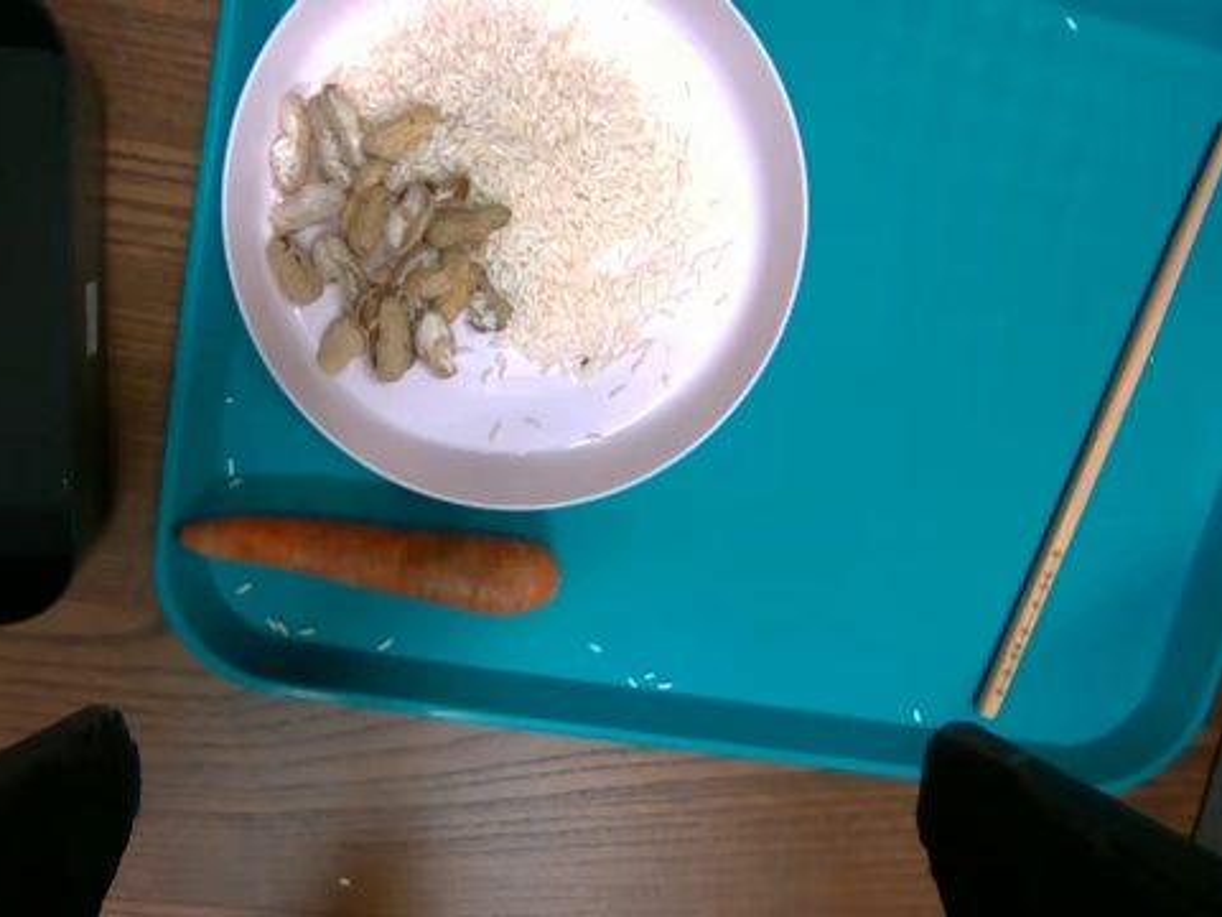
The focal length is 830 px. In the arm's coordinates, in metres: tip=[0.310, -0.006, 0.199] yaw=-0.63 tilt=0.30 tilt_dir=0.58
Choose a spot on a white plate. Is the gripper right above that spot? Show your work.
White plate: pixel (533, 441)
Spot straight below the gripper: (468, 460)
Error right in the picture ≈ 0.023 m
Error up in the picture ≈ 0.006 m
Picture right, in the arm's axes = (cos(yaw), sin(yaw)) = (cos(-0.63), sin(-0.63)) = (0.808, -0.589)
Picture up, in the arm's axes = (-sin(yaw), cos(yaw)) = (0.589, 0.808)
Move = error right × picture right + error up × picture up = 0.023 × (0.808, -0.589) + 0.006 × (0.589, 0.808) = (0.022, -0.009) m
Goal = tip + move = (0.310, -0.006) + (0.022, -0.009) = (0.332, -0.015) m
Length of the move = √(0.022² + (-0.009)²) = 0.024 m
Lined up (within 0.02 m)? 0.024 ≥ 0.02, so no
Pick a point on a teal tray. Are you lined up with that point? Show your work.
Teal tray: pixel (793, 582)
Spot straight below the gripper: (468, 460)
Error right in the picture ≈ 0.124 m
Error up in the picture ≈ -0.049 m
Picture right, in the arm's axes = (cos(yaw), sin(yaw)) = (cos(-0.63), sin(-0.63)) = (0.808, -0.589)
Picture up, in the arm's axes = (-sin(yaw), cos(yaw)) = (0.589, 0.808)
Move = error right × picture right + error up × picture up = 0.124 × (0.808, -0.589) + (-0.049) × (0.589, 0.808) = (0.071, -0.113) m
Goal = tip + move = (0.310, -0.006) + (0.071, -0.113) = (0.381, -0.119) m
Length of the move = √(0.071² + (-0.113)²) = 0.133 m
Lined up (within 0.02 m)? 0.133 ≥ 0.02, so no
